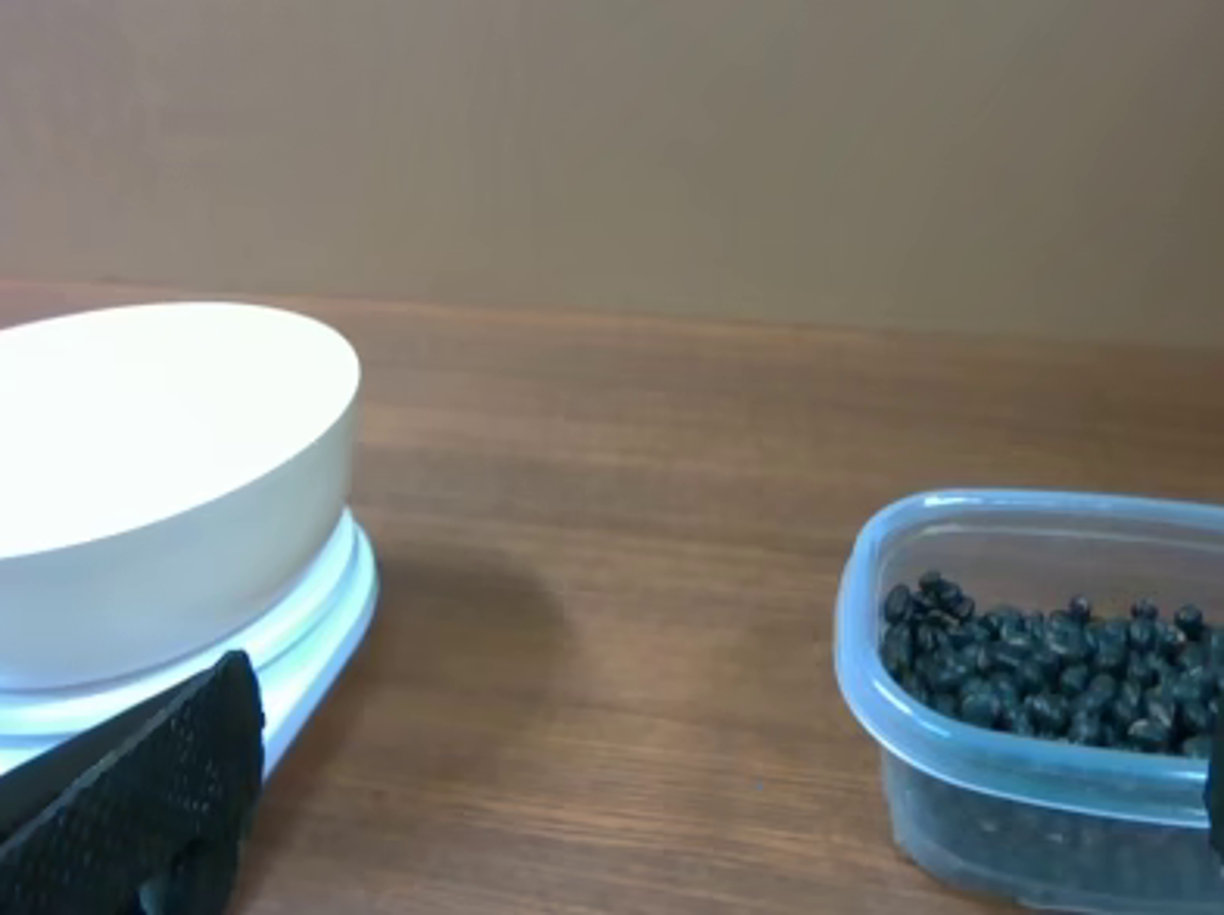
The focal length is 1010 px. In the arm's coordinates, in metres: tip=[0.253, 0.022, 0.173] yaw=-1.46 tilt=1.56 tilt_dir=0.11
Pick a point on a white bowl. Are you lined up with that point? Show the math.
White bowl: at (54, 499)
Going straight down, the gripper lands: below the picture
Gap right in the picture ≈ -0.259 m
Gap up in the picture ≈ 0.238 m
Picture right, in the arm's axes = (cos(yaw), sin(yaw)) = (cos(-1.46), sin(-1.46)) = (0.111, -0.994)
Picture up, in the arm's axes = (-sin(yaw), cos(yaw)) = (0.994, 0.111)
Move = gap right × picture right + gap up × picture up = -0.259 × (0.111, -0.994) + 0.238 × (0.994, 0.111) = (0.208, 0.284) m
Goal = tip + move = (0.253, 0.022) + (0.208, 0.284) = (0.461, 0.306) m
Length of the move = √(0.208² + 0.284²) = 0.352 m
Lined up (within 0.02 m)? 0.352 ≥ 0.02, so no
